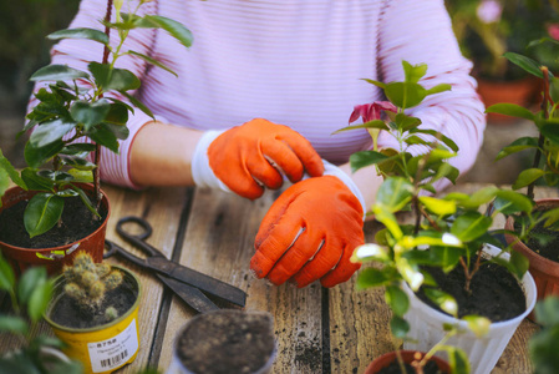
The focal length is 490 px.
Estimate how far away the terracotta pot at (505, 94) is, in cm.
246.9
